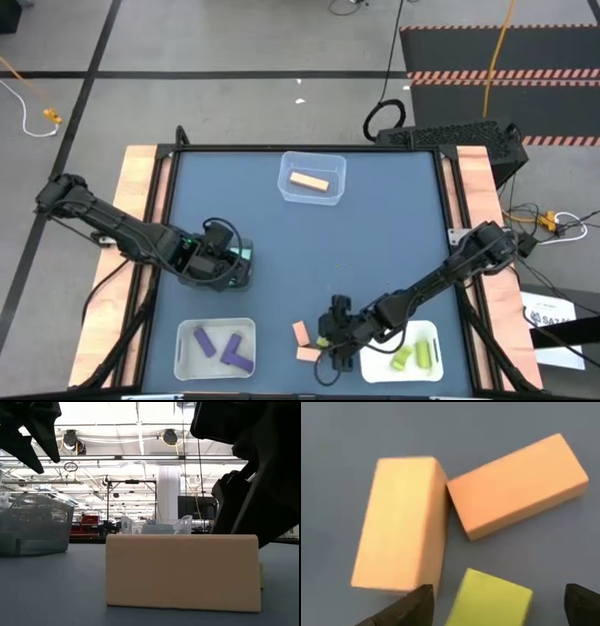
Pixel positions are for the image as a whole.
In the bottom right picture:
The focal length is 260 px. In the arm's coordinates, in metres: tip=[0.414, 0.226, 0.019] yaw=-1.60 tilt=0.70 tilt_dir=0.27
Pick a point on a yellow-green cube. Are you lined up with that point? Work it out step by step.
Yellow-green cube: pixel (488, 615)
Going straight down, the gripper lands at: (498, 594)
Gap right in the image ≈ -0.002 m
Gap up in the image ≈ -0.009 m
Image right, in the arm's axes = (cos(yaw), sin(yaw)) = (cos(-1.60), sin(-1.60)) = (-0.029, -1.000)
Image up, in the arm's axes = (-sin(yaw), cos(yaw)) = (1.000, -0.029)
Move = gap right × image right + gap up × image up = -0.002 × (-0.029, -1.000) + (-0.009) × (1.000, -0.029) = (-0.009, 0.002) m
Goal = tip + move = (0.414, 0.226) + (-0.009, 0.002) = (0.405, 0.228) m
Length of the move = √((-0.009)² + 0.002²) = 0.009 m
Lined up (within 0.02 m)? 0.009 < 0.02, so yes
